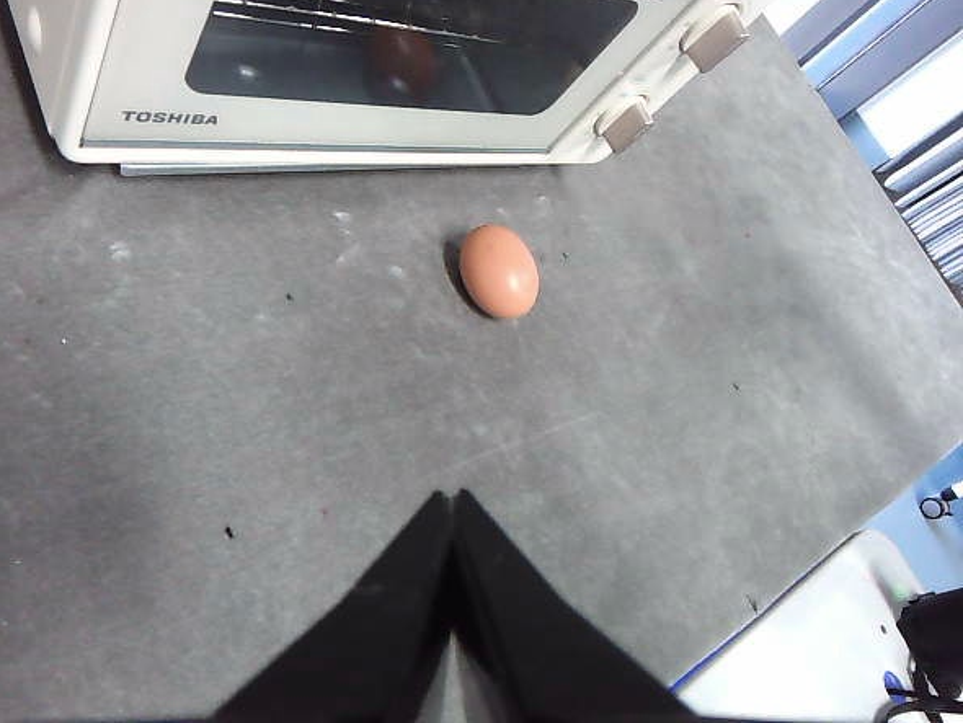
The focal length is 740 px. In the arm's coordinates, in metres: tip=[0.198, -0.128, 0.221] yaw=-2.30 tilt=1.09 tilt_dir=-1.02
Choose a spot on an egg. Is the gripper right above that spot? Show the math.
Egg: at (497, 261)
Going straight down, the gripper lands: below the picture
Offset right in the picture ≈ 0.119 m
Offset up in the picture ≈ 0.245 m
Picture right, in the arm's axes = (cos(yaw), sin(yaw)) = (cos(-2.30), sin(-2.30)) = (-0.666, -0.746)
Picture up, in the arm's axes = (-sin(yaw), cos(yaw)) = (0.746, -0.666)
Move = offset right · picture right + offset up · picture up = 0.119 · (-0.666, -0.746) + 0.245 · (0.746, -0.666) = (0.104, -0.252) m
New position = tip + move = (0.198, -0.128) + (0.104, -0.252) = (0.302, -0.380) m
Length of the move = √(0.104² + (-0.252)²) = 0.273 m
Lined up (within 0.02 m)? 0.273 ≥ 0.02, so no
